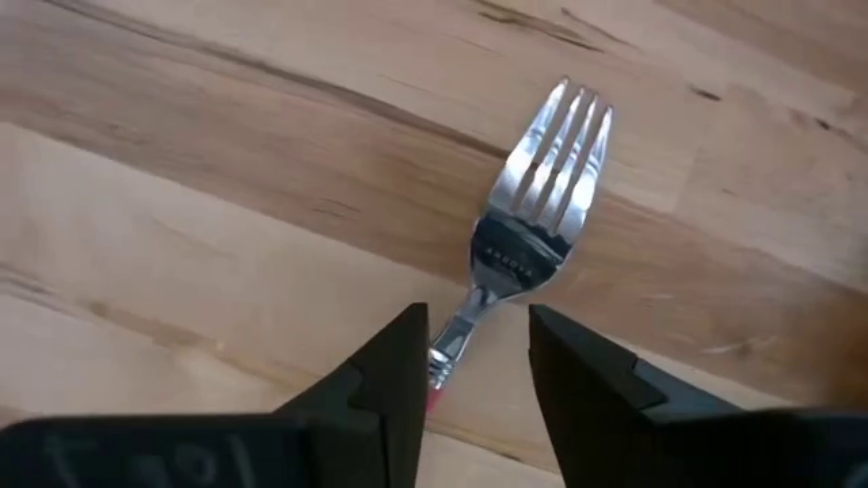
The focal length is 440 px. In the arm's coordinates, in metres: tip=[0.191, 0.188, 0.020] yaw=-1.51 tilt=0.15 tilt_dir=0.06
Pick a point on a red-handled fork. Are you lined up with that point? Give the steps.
Red-handled fork: pixel (522, 258)
Spot straight below the gripper: (476, 286)
Gap right in the picture ≈ 0.014 m
Gap up in the picture ≈ 0.009 m
Picture right, in the arm's axes = (cos(yaw), sin(yaw)) = (cos(-1.51), sin(-1.51)) = (0.061, -0.998)
Picture up, in the arm's axes = (-sin(yaw), cos(yaw)) = (0.998, 0.061)
Move = gap right × picture right + gap up × picture up = 0.014 × (0.061, -0.998) + 0.009 × (0.998, 0.061) = (0.010, -0.013) m
Goal = tip + move = (0.191, 0.188) + (0.010, -0.013) = (0.201, 0.175) m
Length of the move = √(0.010² + (-0.013)²) = 0.016 m
Lined up (within 0.02 m)? 0.016 < 0.02, so yes
